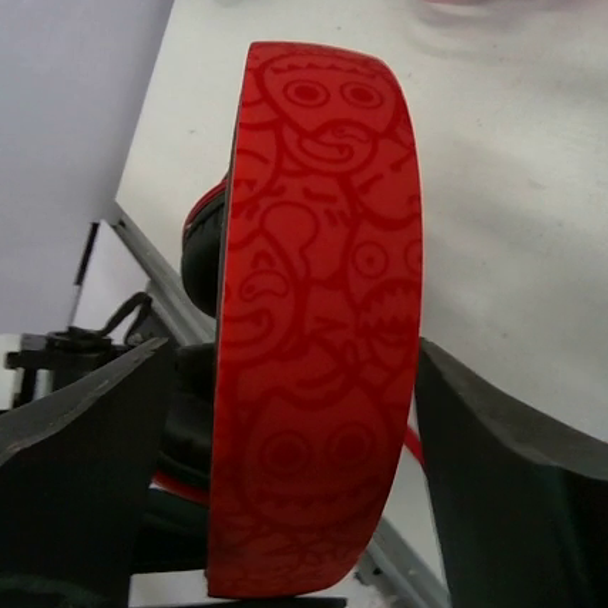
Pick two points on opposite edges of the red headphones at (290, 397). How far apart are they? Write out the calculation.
Physical size ≈ 12.9 cm
Edges: (271, 595), (325, 45)
Size in pixels = sqrt((325 - 271)^2 + (595 - 45)^2) = 553 px
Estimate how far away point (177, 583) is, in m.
0.486
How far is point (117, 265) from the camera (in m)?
0.707
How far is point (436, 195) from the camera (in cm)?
33.5
